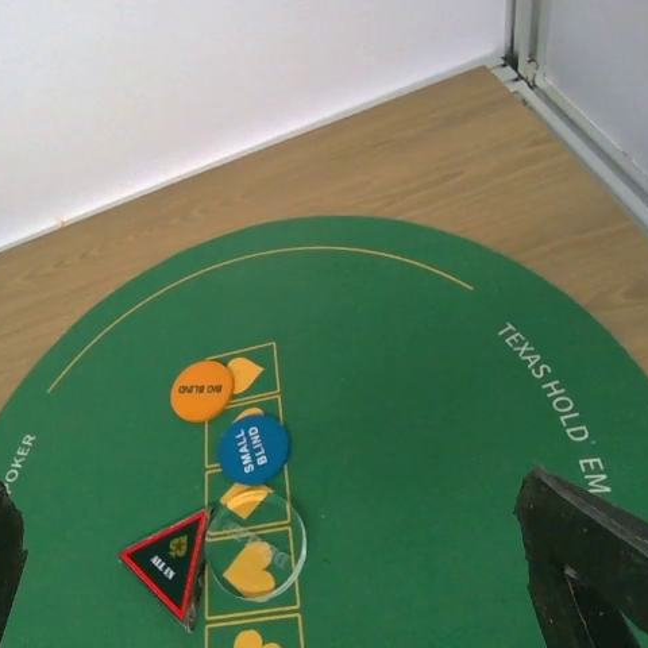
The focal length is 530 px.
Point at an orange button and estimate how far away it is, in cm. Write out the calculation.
Pixel: (201, 392)
Edges: (183, 419), (220, 363)
Span in pixels = √((220 - 183)² + (419 - 363)²) = 67 px
Actual span ≈ 4.9 cm
Depth = focal length · actual span / span in pixels = 530 · 4.9 / 67 = 38.8 cm
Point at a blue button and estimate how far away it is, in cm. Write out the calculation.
Pixel: (255, 444)
Edges: (219, 449), (288, 449)
Span in pixels = 288 - 219 = 69 px
Actual span ≈ 4.7 cm
Depth = focal length · actual span / span in pixels = 530 · 4.7 / 69 = 36.1 cm
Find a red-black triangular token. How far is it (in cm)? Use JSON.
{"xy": [165, 560], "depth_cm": 31.4}
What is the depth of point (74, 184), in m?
0.57
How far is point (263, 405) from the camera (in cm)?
36.6
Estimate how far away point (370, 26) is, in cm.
49.9
